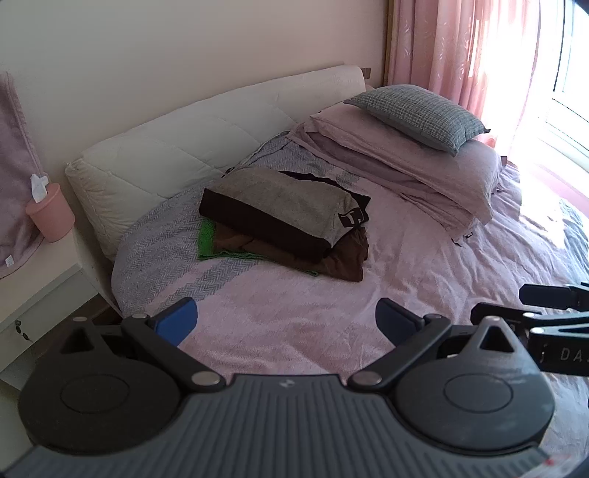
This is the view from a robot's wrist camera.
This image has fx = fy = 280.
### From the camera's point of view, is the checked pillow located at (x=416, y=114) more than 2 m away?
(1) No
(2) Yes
1

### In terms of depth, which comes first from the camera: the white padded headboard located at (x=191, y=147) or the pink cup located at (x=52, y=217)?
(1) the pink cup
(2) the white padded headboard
1

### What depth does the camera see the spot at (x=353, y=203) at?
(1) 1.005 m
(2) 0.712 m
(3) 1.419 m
2

